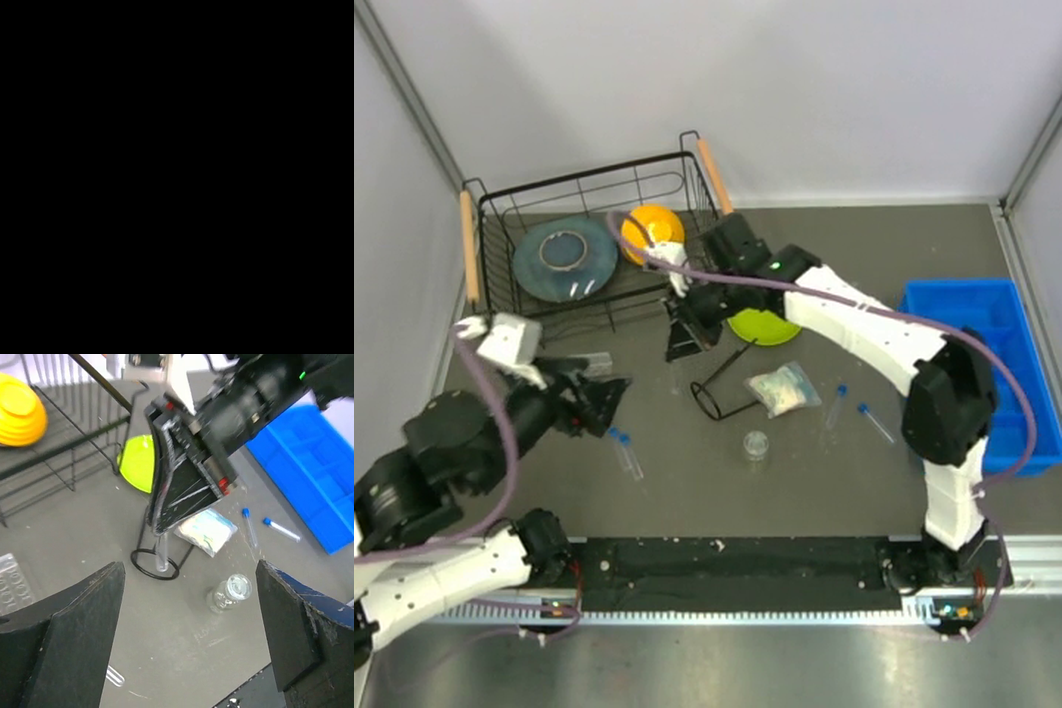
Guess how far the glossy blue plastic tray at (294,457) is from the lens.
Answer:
59.9 centimetres
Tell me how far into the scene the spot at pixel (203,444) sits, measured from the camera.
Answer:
24.8 centimetres
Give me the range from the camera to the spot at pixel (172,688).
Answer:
41.3 centimetres
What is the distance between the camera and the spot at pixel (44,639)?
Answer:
7.2 centimetres
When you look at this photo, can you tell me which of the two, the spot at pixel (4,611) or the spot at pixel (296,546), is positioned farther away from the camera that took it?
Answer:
the spot at pixel (296,546)
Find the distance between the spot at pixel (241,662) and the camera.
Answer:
45.3 centimetres
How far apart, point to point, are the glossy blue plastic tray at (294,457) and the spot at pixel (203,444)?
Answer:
42.5 centimetres
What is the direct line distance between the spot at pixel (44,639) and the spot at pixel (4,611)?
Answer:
40.0 centimetres
